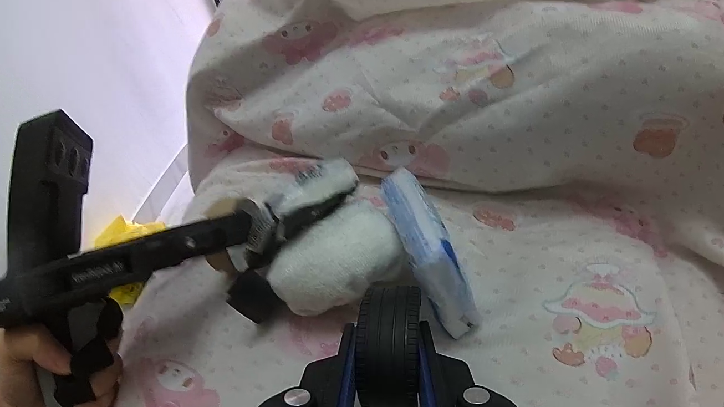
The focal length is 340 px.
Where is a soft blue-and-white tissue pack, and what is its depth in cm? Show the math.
Location: (419, 225)
Opposite edges: (409, 261), (451, 244)
Size in the image = √((451 − 409)² + (261 − 244)²) = 45 px
Physical size ≈ 1.7 cm
Depth = focal length × physical size / size in the image = 340 × 1.7 / 45 = 12.8 cm
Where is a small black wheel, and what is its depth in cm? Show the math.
Location: (385, 360)
Opposite edges: (355, 348), (417, 349)
Size in the image = √((417 − 355)² + (349 − 348)²) = 62 px
Physical size ≈ 2.0 cm
Depth = focal length × physical size / size in the image = 340 × 2.0 / 62 = 11.0 cm
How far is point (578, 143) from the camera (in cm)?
16.3
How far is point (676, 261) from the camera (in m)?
0.160
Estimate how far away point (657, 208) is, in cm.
16.9
